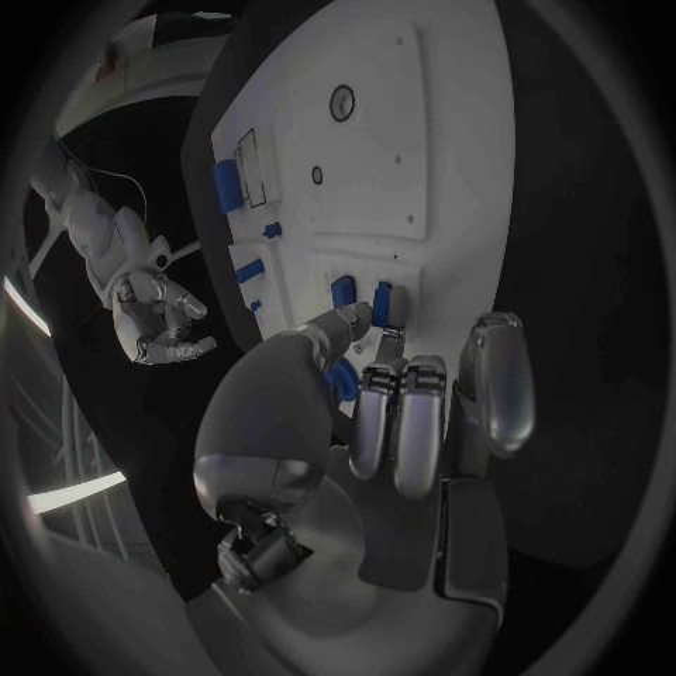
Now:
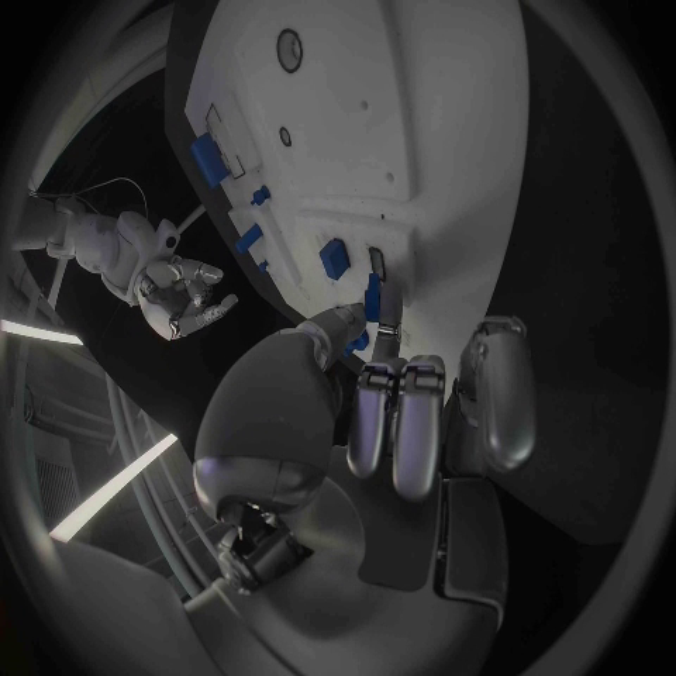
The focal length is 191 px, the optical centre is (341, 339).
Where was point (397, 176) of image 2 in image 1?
[417, 219]
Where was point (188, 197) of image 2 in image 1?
[182, 232]
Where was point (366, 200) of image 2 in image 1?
[382, 242]
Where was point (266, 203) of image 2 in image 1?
[275, 240]
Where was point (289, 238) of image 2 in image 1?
[291, 279]
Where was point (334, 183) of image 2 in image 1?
[356, 222]
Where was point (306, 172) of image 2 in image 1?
[330, 210]
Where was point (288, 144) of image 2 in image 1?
[318, 182]
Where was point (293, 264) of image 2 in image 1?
[289, 306]
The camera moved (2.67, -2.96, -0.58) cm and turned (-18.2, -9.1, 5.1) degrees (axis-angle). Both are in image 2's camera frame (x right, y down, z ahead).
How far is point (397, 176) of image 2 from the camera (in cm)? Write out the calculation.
In image 1: (417, 219)
Lens distortion: too large to triangulate
Depth by eye ~ 7.7 cm
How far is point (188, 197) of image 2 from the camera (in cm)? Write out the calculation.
In image 1: (182, 232)
Lens distortion: too large to triangulate
Depth by eye ~ 86.6 cm
